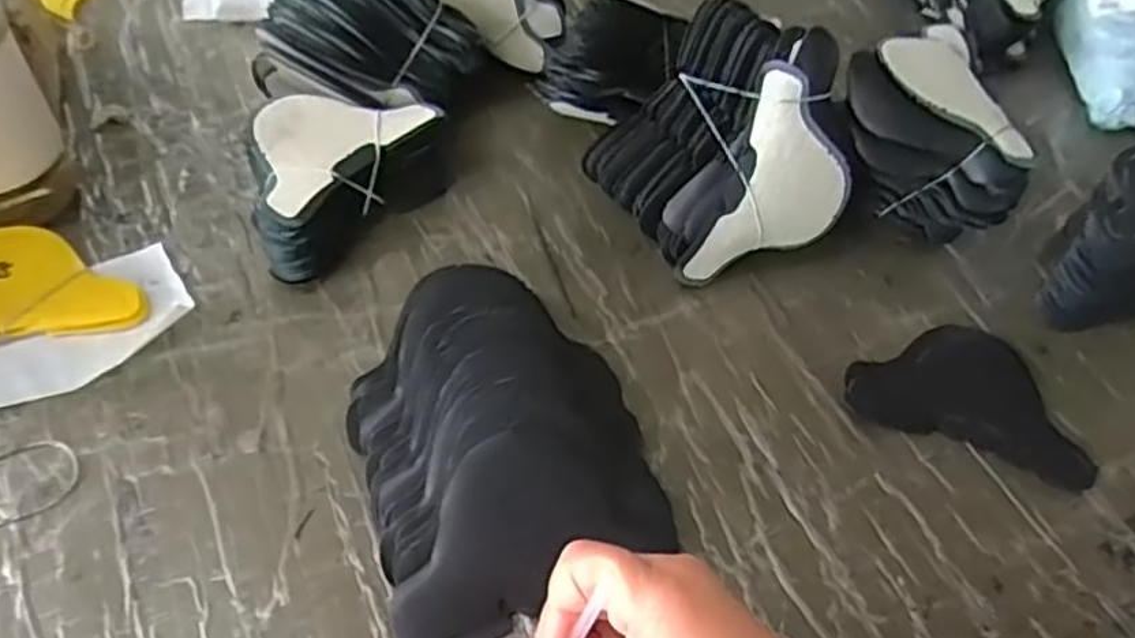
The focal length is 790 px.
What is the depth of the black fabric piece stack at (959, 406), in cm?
48.1
